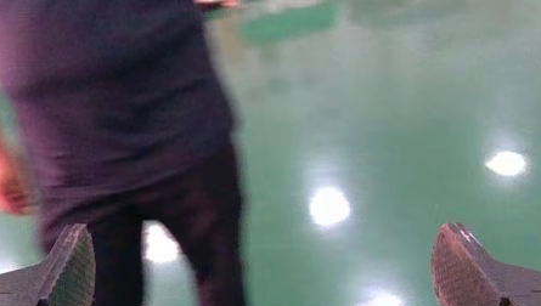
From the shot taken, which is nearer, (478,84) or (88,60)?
(88,60)

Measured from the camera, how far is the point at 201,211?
3.463ft

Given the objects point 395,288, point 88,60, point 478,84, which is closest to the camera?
point 88,60

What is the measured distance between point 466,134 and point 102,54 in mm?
2473

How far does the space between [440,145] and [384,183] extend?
1.464 ft

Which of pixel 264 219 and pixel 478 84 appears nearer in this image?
pixel 264 219

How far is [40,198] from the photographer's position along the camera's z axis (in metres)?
0.967

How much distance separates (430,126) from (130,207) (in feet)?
7.864

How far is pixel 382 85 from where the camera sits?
12.089 ft

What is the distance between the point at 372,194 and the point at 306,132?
0.813 metres

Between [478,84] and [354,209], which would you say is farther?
[478,84]

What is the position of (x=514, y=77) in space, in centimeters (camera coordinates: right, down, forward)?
(148.8, -45.5, 344.3)

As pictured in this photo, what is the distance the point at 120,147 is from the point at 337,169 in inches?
79.64

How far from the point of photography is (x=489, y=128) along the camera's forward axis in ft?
9.680

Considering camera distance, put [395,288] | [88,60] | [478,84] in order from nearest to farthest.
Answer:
[88,60] → [395,288] → [478,84]

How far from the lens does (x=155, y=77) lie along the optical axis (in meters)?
0.905

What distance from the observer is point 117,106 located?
0.890m

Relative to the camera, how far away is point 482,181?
2.546m

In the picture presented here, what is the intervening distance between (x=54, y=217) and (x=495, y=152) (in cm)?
233.2

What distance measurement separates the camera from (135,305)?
1.092 meters

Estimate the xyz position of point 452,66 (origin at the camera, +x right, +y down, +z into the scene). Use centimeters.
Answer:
(121.8, -57.5, 376.7)

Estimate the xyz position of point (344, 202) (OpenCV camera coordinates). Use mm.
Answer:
(351, 241, 2583)

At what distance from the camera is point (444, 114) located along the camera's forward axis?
318.3 centimetres
